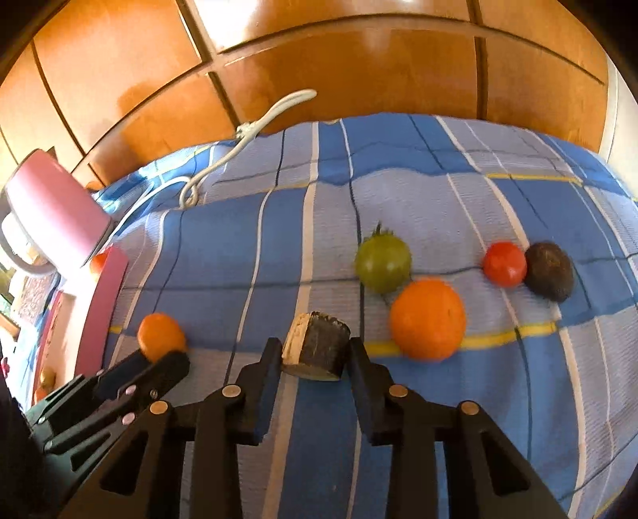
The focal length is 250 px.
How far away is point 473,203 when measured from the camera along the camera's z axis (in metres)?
0.16

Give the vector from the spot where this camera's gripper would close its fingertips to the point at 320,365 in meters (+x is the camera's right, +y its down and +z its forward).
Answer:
(0.002, 0.000, -0.031)

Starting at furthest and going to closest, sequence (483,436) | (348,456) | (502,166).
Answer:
(502,166), (348,456), (483,436)

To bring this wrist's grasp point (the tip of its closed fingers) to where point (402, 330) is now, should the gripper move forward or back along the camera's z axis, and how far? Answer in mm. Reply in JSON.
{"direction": "back", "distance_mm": 26}

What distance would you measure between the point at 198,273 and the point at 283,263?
78mm

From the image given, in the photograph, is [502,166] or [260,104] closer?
[502,166]

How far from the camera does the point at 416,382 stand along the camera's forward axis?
107mm

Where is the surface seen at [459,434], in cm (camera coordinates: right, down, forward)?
(4.6, 4.9, 5.6)

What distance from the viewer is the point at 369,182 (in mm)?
196

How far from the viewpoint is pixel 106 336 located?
0.563ft

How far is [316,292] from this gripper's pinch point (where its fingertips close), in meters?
0.04

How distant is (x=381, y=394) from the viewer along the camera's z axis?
0.08 meters

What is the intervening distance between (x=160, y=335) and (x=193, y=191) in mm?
217

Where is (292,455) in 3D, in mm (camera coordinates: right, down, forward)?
(-11, 88, 99)

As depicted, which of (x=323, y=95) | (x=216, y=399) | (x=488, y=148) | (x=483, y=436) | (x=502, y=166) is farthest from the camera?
(x=323, y=95)

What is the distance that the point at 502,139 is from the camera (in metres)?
0.21

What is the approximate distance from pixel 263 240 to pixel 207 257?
53mm

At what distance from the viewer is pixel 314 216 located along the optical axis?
7.38 inches

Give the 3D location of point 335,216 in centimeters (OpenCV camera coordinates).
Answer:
(1.7, -4.8, 18.4)

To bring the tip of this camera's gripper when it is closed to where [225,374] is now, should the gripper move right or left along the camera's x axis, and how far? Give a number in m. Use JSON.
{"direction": "left", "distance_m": 0.055}

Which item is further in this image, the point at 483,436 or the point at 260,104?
the point at 260,104

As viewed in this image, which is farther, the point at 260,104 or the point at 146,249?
the point at 260,104

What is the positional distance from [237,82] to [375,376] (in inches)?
15.26

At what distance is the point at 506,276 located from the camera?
0.11 m

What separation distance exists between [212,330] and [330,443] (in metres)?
0.11

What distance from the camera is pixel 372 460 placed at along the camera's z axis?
0.09 metres

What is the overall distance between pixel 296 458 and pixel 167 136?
47.3 centimetres
